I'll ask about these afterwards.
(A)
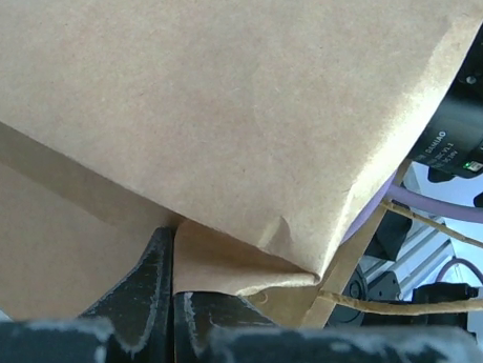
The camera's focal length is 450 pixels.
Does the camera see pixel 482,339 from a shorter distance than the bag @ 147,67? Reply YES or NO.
NO
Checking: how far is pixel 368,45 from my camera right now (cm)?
Approx. 12.8 cm
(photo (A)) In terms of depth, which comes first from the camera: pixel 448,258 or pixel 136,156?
Pixel 136,156
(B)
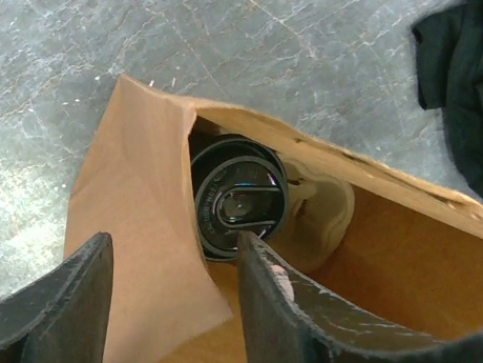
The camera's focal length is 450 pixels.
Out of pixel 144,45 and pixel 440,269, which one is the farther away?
Pixel 144,45
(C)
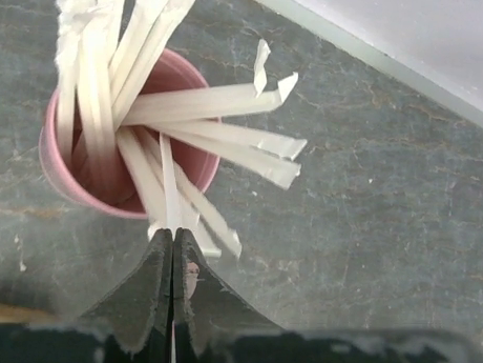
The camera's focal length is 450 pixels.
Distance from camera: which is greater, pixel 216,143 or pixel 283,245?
Pixel 283,245
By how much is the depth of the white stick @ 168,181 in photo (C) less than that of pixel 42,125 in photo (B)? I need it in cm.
13.4 cm
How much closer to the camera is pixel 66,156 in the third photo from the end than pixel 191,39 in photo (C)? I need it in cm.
32.6 cm
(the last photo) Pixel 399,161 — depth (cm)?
Approx. 56.0 cm
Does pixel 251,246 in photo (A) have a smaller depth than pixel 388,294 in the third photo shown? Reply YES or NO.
YES
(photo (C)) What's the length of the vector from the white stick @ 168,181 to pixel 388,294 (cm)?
Approx. 39.2 cm
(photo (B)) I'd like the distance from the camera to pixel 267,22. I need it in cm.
Approx. 42.8 cm
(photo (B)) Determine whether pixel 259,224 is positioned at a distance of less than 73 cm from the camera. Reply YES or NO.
YES
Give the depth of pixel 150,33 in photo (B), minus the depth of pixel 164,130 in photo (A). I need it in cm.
27.8 cm
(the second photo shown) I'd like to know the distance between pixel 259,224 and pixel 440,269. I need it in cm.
Approx. 12.6 cm
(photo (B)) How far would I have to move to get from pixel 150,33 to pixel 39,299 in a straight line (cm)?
Approx. 34.9 cm
